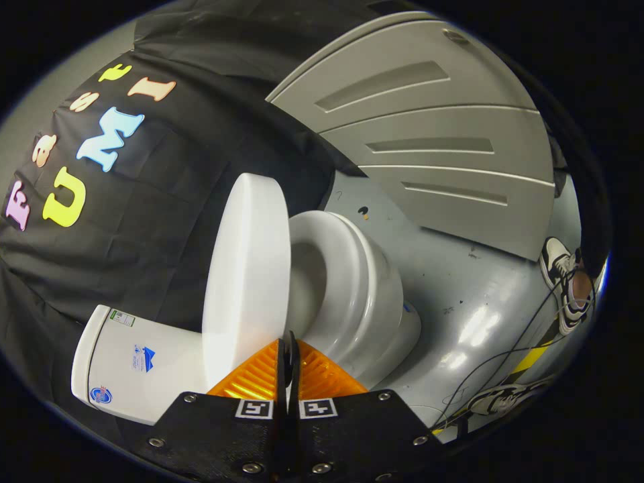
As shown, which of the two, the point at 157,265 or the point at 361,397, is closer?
the point at 361,397

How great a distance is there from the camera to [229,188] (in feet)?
2.865

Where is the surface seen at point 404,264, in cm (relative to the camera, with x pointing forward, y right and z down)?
(59.6, 23.7, 7.3)

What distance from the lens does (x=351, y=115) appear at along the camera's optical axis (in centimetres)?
24.8

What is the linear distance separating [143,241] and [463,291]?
46.09 inches

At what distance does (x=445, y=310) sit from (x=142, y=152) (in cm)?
126.9

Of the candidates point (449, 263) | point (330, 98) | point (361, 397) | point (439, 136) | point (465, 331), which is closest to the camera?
point (361, 397)

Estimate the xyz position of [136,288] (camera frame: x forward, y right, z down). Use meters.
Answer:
(0.730, -0.854, 0.248)

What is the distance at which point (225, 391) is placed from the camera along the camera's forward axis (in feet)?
0.240

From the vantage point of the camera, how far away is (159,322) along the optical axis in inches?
31.44

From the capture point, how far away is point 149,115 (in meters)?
0.604

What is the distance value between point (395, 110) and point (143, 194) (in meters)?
0.980

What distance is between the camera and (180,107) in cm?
67.2

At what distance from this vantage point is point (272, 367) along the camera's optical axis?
3.95 inches

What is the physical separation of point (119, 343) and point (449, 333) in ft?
2.274

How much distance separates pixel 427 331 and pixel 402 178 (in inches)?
15.85

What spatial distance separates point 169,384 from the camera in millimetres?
222

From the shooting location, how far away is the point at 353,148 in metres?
0.348

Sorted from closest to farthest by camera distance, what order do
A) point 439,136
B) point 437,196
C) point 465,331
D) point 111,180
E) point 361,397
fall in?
1. point 361,397
2. point 439,136
3. point 437,196
4. point 465,331
5. point 111,180

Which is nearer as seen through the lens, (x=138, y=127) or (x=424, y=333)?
(x=424, y=333)

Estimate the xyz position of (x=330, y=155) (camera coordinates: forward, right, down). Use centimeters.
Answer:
(100.5, 5.2, -48.0)

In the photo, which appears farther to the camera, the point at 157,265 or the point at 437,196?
the point at 157,265

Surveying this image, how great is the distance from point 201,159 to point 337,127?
0.754 metres
